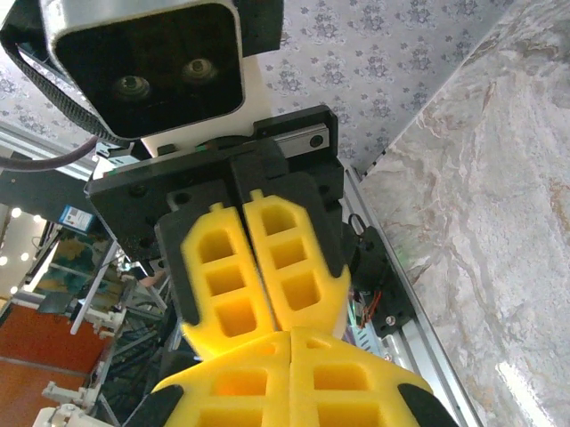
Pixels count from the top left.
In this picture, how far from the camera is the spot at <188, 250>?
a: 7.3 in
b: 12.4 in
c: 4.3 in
c
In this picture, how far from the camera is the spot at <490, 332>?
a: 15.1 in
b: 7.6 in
a
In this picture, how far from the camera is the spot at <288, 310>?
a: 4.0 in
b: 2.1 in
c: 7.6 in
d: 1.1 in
a
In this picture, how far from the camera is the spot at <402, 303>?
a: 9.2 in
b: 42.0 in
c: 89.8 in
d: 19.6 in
d
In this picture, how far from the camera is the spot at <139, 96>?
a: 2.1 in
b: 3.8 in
b
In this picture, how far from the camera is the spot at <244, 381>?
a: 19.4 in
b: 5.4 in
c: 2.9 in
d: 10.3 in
c
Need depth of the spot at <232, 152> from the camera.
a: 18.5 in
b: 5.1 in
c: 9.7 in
b
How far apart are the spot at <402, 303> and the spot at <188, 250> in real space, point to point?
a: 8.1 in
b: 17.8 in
b
